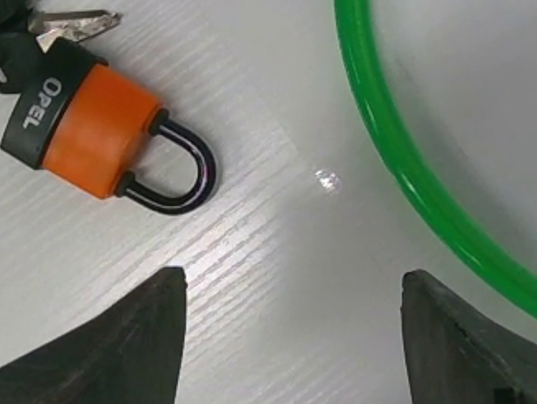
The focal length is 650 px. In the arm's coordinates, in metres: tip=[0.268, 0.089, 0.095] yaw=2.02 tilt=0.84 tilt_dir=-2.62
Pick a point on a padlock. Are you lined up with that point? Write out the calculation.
Padlock: at (83, 119)
Spot straight below the gripper: (315, 246)
Offset right in the image ≈ -0.078 m
Offset up in the image ≈ 0.044 m
Image right, in the arm's axes = (cos(yaw), sin(yaw)) = (cos(2.02), sin(2.02)) = (-0.434, 0.901)
Image up, in the arm's axes = (-sin(yaw), cos(yaw)) = (-0.901, -0.434)
Move = offset right × image right + offset up × image up = -0.078 × (-0.434, 0.901) + 0.044 × (-0.901, -0.434) = (-0.006, -0.089) m
New position = tip + move = (0.268, 0.089) + (-0.006, -0.089) = (0.262, 0.000) m
Distance to move = √((-0.006)² + (-0.089)²) = 0.089 m
Lined up (within 0.02 m)? 0.089 ≥ 0.02, so no
